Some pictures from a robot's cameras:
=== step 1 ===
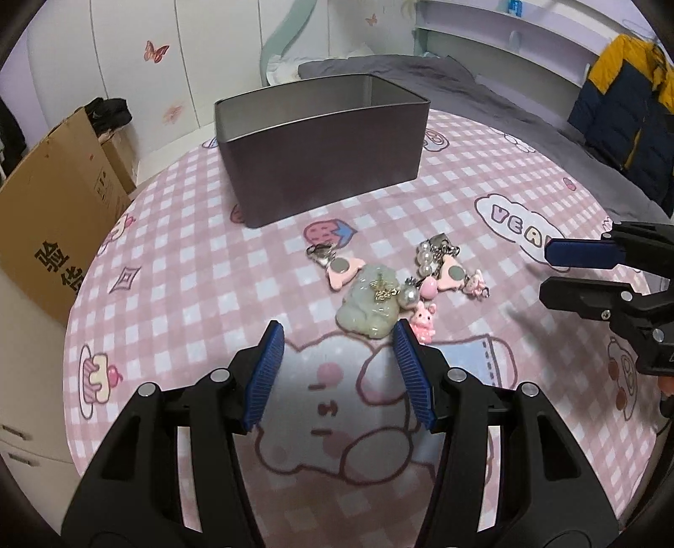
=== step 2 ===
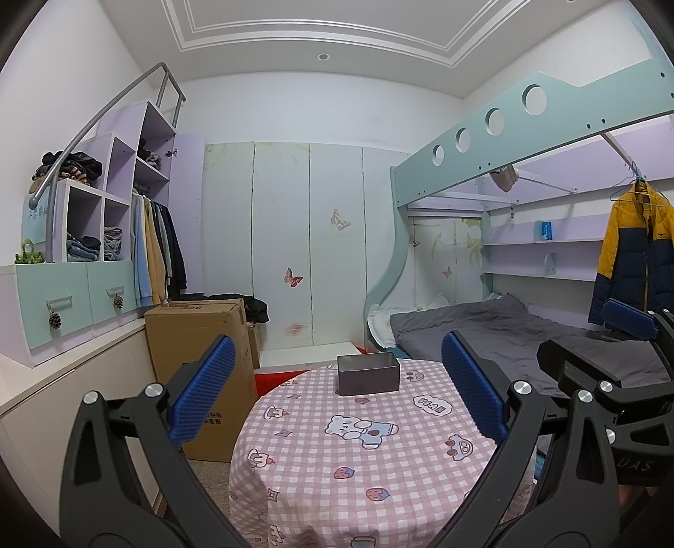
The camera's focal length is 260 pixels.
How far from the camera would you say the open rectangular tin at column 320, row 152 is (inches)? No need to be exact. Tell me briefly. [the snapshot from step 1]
Depth: 6 inches.
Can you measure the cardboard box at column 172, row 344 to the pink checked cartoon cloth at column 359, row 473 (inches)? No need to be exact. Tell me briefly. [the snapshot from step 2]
Looks like 38 inches.
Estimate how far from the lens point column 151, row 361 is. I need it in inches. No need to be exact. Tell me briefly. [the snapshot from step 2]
Around 35 inches.
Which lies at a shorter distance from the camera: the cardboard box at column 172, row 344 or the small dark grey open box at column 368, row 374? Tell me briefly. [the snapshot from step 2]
The small dark grey open box is closer to the camera.
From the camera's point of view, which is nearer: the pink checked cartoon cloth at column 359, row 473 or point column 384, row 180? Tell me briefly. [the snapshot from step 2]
The pink checked cartoon cloth at column 359, row 473, by the look of it.
